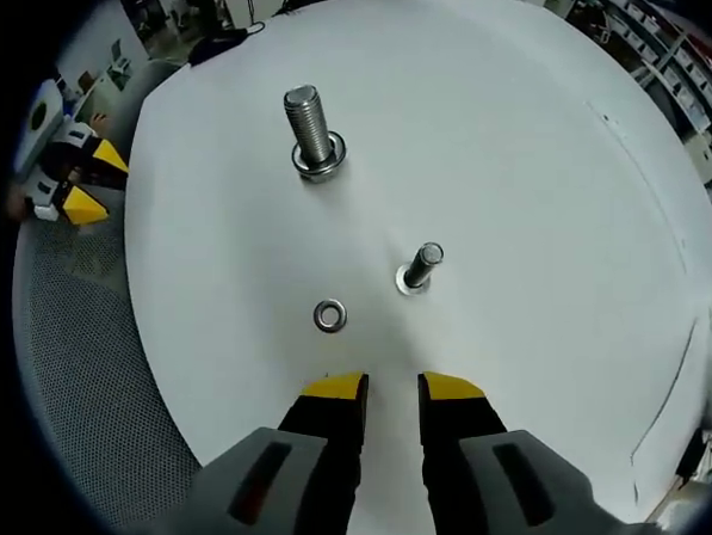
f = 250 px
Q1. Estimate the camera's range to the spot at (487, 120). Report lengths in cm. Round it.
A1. ~17 cm

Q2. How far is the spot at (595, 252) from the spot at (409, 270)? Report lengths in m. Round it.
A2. ~0.17 m

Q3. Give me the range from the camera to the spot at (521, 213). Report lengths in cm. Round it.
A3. ~15 cm

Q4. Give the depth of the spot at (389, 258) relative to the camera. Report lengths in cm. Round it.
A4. ~15 cm

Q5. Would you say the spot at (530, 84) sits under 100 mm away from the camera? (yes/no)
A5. no

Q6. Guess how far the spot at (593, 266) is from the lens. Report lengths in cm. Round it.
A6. ~13 cm

